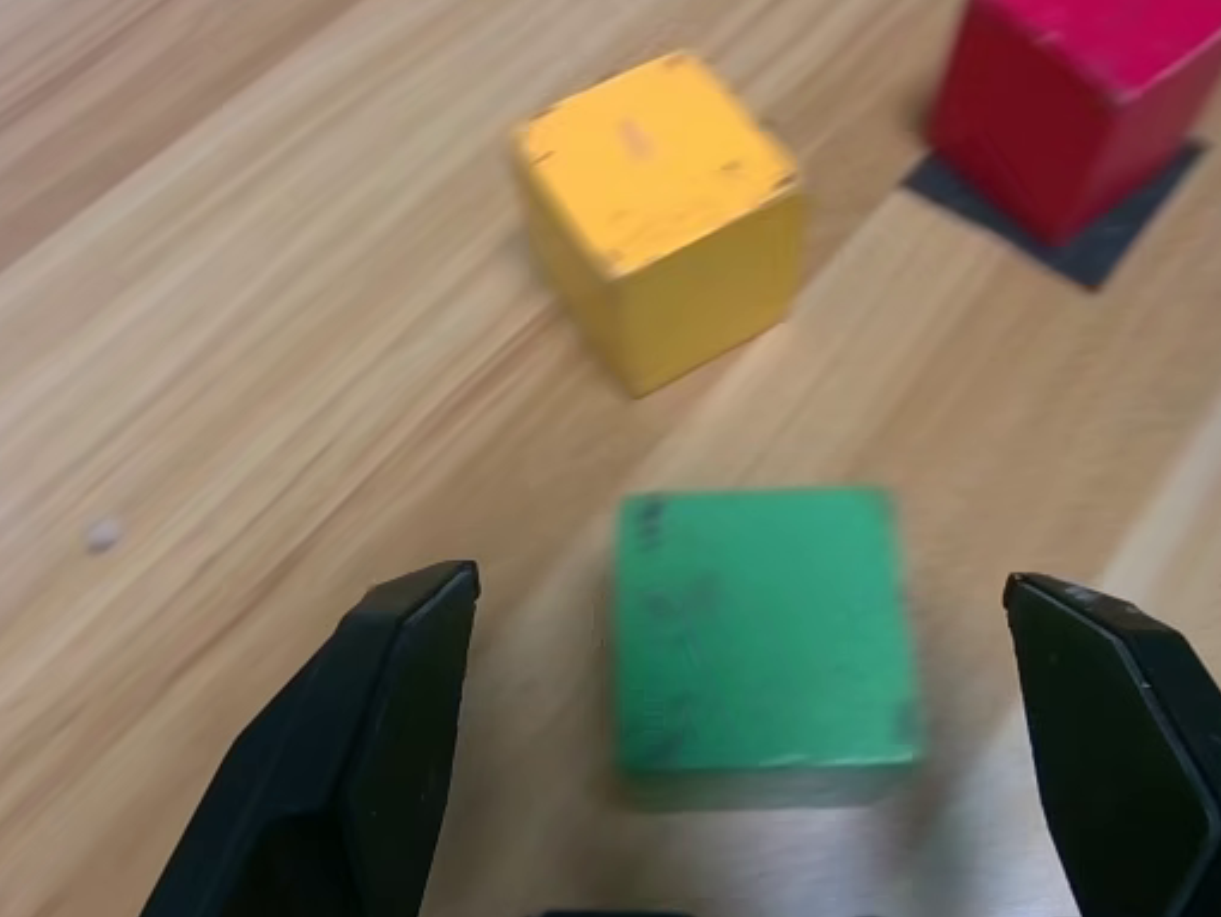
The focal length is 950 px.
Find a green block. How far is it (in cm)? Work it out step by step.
Position in the image: (760, 626)
Edges: (613, 652), (914, 644)
Apparent span = √((914 − 613)² + (652 − 644)²) = 301 px
Actual span ≈ 3.9 cm
Depth = focal length × actual span ÷ apparent span = 950 × 3.9 ÷ 301 = 12.3 cm
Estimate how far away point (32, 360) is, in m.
0.189
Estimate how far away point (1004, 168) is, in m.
0.194
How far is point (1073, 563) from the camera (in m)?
0.170
